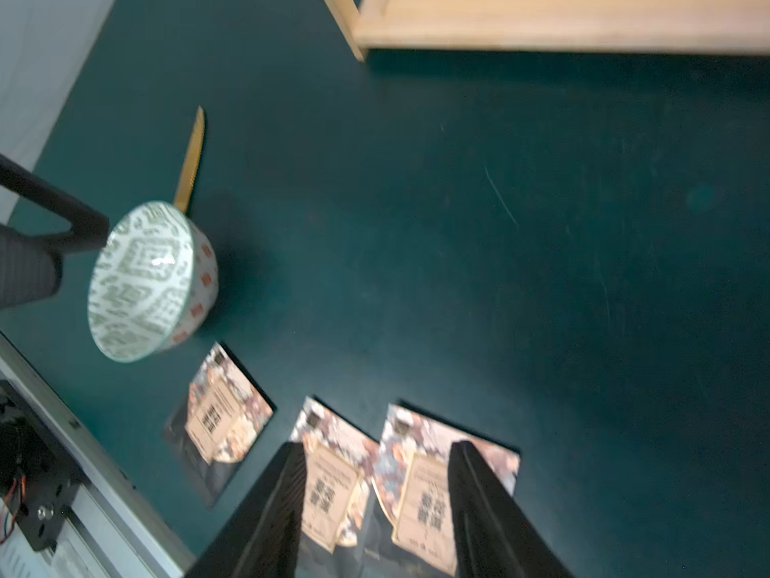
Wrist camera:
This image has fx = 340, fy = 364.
- my fingertips and the gold knife: how far apart? No need to be exact.
- The gap is 36 centimeters.
